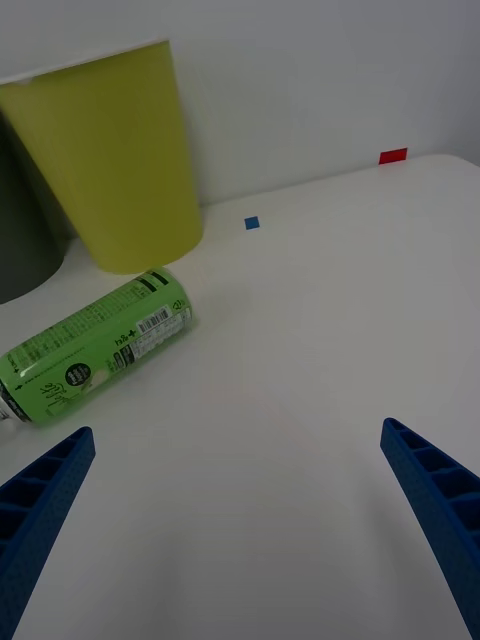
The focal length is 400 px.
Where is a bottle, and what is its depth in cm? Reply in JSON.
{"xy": [44, 376], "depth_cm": 29.6}
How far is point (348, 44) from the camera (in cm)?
52.2
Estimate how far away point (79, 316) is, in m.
0.327
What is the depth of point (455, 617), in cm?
17.8
